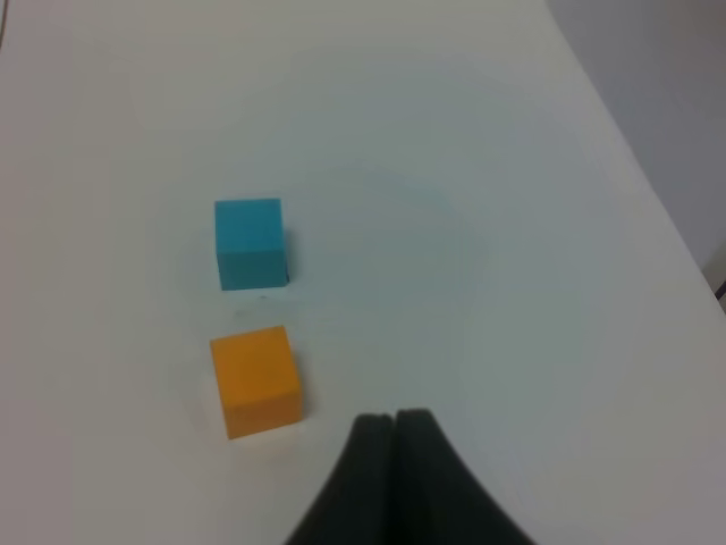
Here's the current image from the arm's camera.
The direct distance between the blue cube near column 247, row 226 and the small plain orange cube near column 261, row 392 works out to 114 mm.
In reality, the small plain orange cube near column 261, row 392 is 40 mm wide.
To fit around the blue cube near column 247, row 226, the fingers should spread 40 mm.
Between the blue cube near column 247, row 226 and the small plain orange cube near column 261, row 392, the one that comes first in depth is the small plain orange cube.
